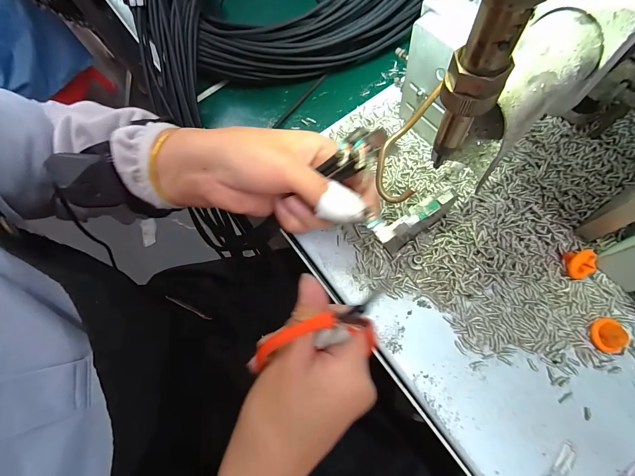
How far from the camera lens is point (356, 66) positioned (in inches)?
12.31

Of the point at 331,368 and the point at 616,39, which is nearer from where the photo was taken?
the point at 616,39

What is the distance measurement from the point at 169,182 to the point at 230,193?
0.048 metres

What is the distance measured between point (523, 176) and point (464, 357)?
14.1 cm

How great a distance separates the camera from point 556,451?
0.178 m

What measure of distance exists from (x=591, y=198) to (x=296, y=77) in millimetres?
262

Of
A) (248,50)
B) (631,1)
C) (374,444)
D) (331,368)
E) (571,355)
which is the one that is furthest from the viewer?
(374,444)

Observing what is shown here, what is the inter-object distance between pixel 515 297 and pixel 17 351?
0.977ft

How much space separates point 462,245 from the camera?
0.707 feet

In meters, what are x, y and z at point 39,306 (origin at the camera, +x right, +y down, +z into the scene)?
(-0.159, 0.039, 0.176)

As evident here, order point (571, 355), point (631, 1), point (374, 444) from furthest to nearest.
point (374, 444)
point (571, 355)
point (631, 1)

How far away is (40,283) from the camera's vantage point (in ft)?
0.582

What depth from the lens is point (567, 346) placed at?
0.639 ft

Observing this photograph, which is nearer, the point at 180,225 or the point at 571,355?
the point at 571,355

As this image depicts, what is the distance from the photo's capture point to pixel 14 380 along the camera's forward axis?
6.39 inches

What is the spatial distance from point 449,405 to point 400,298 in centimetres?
7.1

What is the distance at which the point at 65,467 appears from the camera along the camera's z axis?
166 mm

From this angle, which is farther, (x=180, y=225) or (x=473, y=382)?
(x=180, y=225)

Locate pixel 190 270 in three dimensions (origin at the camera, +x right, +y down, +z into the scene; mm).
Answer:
(-184, 47, 447)

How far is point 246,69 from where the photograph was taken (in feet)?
0.955

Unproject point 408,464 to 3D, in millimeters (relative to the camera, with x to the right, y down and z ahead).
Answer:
(114, 285, 388)

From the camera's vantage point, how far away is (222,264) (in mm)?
442

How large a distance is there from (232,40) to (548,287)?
0.325 m
